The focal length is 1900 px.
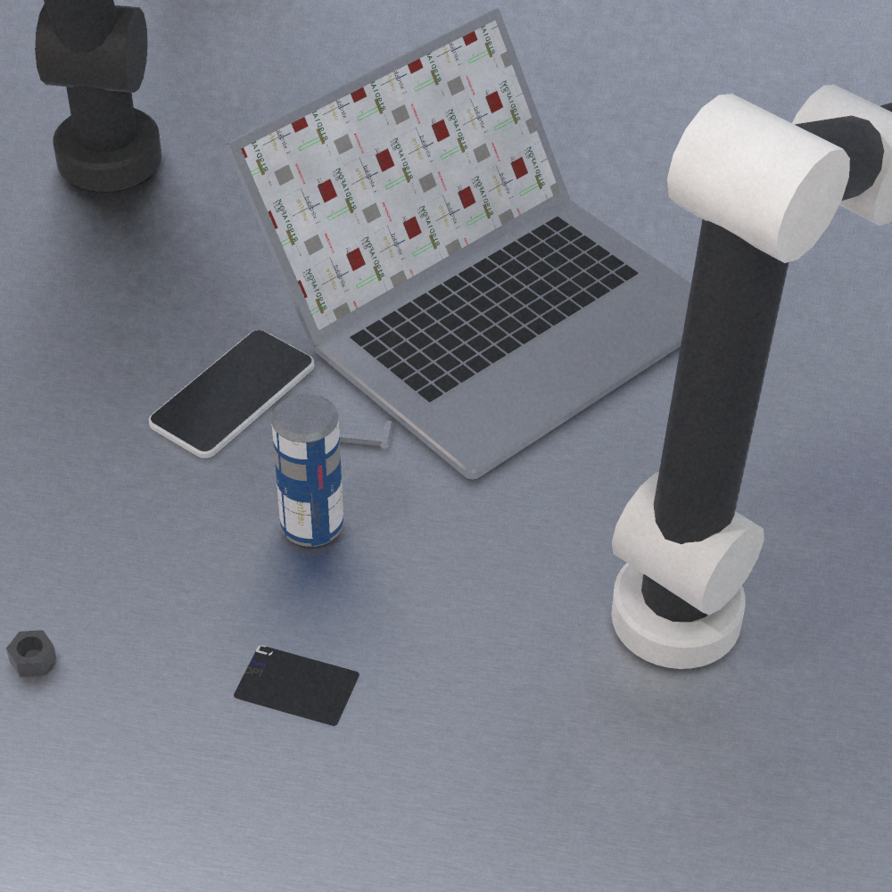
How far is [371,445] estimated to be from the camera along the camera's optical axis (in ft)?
5.445

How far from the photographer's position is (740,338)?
1275mm

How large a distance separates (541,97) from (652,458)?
1.736 feet

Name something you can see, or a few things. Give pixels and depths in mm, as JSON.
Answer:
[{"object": "can", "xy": [308, 469], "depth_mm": 1506}, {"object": "card", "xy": [297, 685], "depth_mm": 1480}]

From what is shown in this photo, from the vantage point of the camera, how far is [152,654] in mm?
1501

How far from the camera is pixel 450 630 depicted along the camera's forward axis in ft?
4.987

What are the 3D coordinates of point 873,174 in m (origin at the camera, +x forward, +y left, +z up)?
(1.392, -0.314, 0.199)

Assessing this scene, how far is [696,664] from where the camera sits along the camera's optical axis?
1.489m

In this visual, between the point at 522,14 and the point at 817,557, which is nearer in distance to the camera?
the point at 817,557

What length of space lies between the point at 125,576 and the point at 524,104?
0.623 m

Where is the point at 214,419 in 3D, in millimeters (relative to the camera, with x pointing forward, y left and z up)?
(1669, 204, 23)

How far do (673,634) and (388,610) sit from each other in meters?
0.232

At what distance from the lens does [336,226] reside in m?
1.734

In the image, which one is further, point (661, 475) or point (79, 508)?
point (79, 508)

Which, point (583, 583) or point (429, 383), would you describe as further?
point (429, 383)

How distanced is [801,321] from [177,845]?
0.773 metres

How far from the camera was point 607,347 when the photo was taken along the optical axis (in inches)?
68.14

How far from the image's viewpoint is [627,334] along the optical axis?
1.742 metres
